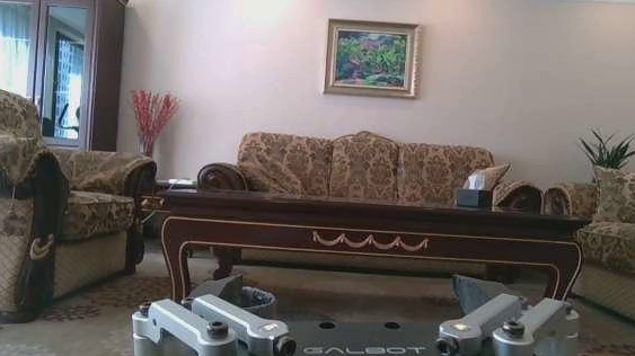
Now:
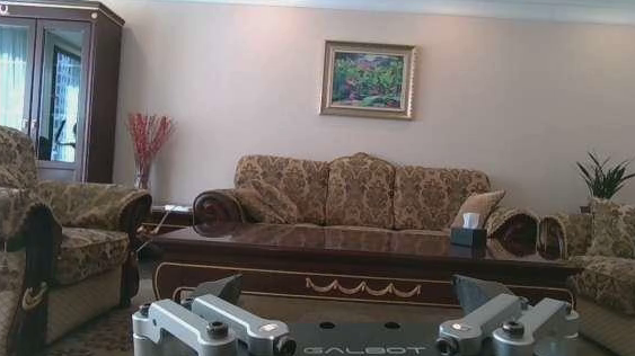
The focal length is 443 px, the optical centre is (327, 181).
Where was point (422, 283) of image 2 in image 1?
[430, 237]
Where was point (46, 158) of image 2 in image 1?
[50, 135]
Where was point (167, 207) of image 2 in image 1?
[171, 181]
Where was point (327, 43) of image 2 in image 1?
[331, 22]
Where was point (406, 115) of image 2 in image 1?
[410, 93]
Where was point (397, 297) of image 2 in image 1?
[404, 251]
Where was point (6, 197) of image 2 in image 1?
[14, 143]
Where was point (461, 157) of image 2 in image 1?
[465, 135]
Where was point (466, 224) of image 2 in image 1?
[472, 186]
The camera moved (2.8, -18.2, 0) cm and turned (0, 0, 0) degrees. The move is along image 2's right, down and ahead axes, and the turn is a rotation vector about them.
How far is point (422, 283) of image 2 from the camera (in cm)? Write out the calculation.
In image 1: (430, 237)
Lens distortion: small
Without the rotation = (430, 237) rotated by (0, 0, 0) degrees = (430, 237)
Shift in y = 237 - 283 = -46 px
Pixels from centre = 237 - 181 = 56 px
Depth = (focal length * move down - pixels from centre * move ahead) / shift = (443 * (-18.2) - 56 * 0) / (-46) = (-8062.6 - 0) / (-46) = -8062.6 / (-46) = 175.3 cm
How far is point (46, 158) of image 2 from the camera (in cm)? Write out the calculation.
In image 1: (50, 135)
Lens distortion: small
Without the rotation = (50, 135) rotated by (0, 0, 0) degrees = (50, 135)
Shift in y = 135 - 158 = -23 px
Pixels from centre = 135 - 181 = -46 px
Depth = (focal length * move down - pixels from centre * move ahead) / shift = (443 * (-18.2) - (-46) * 0) / (-23) = (-8062.6 - 0) / (-23) = -8062.6 / (-23) = 350.5 cm
